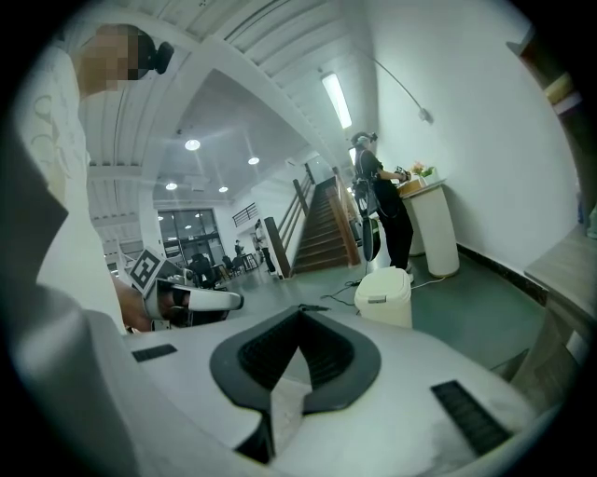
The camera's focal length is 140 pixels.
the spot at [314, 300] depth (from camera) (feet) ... 5
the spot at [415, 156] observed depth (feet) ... 4
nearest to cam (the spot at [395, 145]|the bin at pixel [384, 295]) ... bin at pixel [384, 295]
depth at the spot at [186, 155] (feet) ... 14
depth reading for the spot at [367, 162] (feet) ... 4
